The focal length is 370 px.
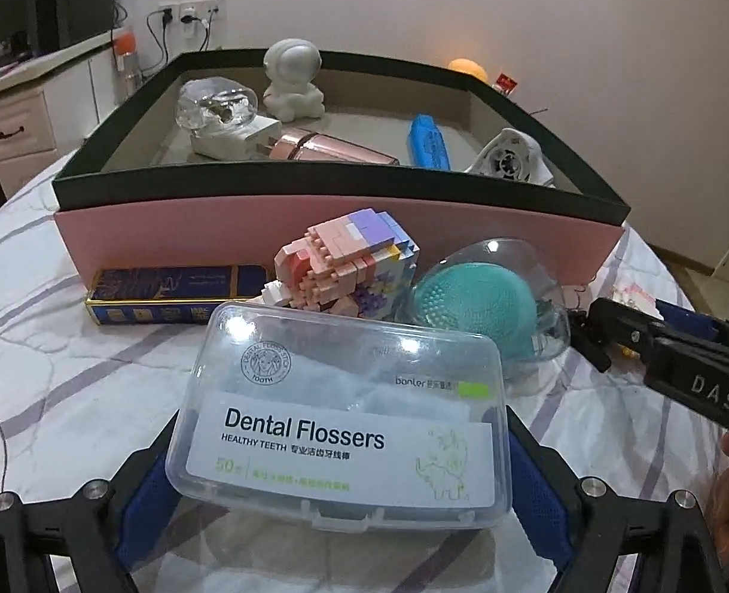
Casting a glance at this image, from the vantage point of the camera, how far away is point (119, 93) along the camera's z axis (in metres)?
0.92

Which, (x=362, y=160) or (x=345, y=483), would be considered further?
(x=362, y=160)

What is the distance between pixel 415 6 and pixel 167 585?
1.41 meters

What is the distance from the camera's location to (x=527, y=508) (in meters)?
0.08

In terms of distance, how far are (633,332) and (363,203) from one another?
134 millimetres

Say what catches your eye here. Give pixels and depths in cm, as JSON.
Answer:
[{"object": "quilt", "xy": [51, 370], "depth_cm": 10.4}, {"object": "pink storage box", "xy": [190, 232], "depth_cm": 12.9}]

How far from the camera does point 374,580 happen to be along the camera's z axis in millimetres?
86

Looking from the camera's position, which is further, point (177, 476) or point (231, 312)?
point (231, 312)

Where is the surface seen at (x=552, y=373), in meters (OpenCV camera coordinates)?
(0.087, 0.035, 0.152)

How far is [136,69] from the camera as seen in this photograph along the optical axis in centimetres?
90.9

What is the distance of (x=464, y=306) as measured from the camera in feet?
0.43

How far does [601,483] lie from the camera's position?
67mm

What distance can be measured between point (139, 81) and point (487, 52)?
4.096 ft

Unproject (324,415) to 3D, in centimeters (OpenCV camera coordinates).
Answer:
(-0.9, 2.8, 8.4)

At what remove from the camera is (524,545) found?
0.321ft

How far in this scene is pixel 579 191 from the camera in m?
0.20

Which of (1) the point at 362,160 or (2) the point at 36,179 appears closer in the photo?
(1) the point at 362,160

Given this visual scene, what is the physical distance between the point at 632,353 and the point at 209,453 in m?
0.20
